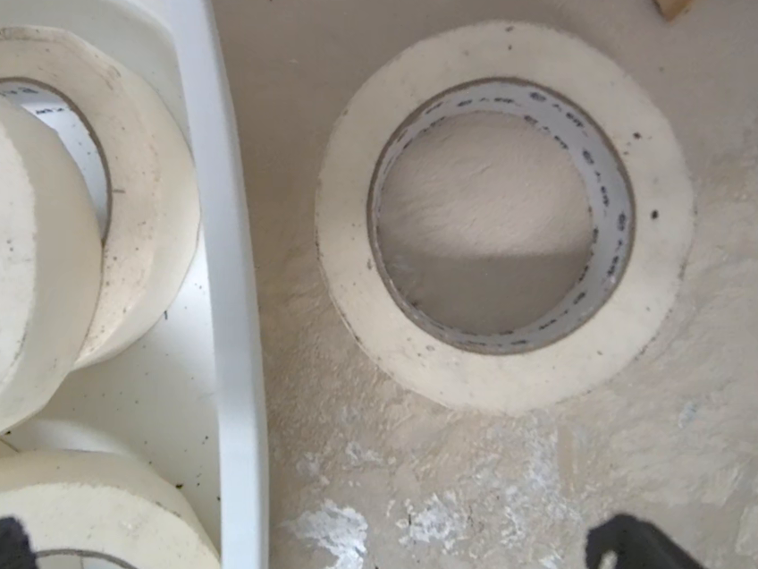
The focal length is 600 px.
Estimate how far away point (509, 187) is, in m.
0.22
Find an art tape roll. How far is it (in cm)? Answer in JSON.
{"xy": [505, 68], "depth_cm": 19.1}
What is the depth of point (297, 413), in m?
0.23
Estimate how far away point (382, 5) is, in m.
0.23
